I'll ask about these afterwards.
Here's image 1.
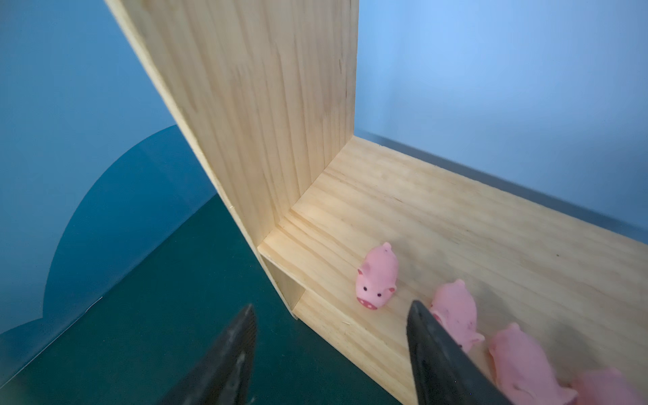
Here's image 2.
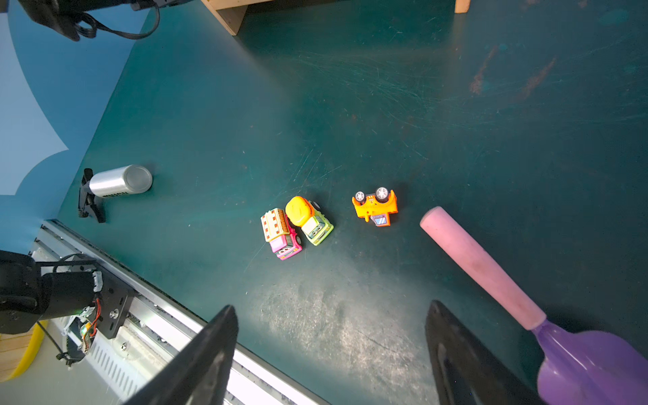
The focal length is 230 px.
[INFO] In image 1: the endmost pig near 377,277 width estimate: 0.03 m
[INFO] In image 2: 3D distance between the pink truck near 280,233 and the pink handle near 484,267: 0.19 m
